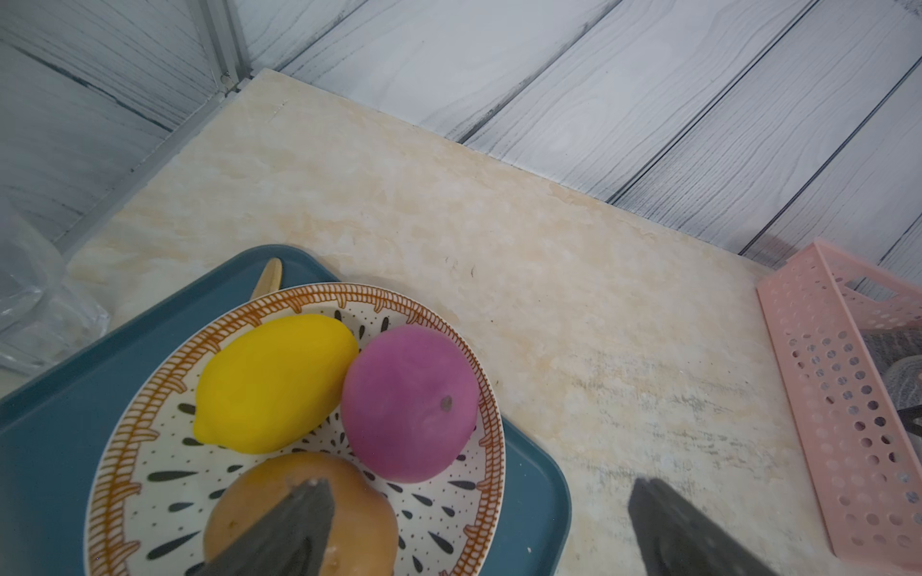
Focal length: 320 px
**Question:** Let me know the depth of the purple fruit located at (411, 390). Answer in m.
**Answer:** 0.168 m.

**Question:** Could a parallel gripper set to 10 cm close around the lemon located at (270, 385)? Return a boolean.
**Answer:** True

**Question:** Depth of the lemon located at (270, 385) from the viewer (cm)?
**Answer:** 17.1 cm.

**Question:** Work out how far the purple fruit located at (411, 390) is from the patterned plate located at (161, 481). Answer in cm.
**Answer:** 13.7 cm.

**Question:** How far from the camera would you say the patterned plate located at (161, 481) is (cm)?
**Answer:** 16.7 cm.

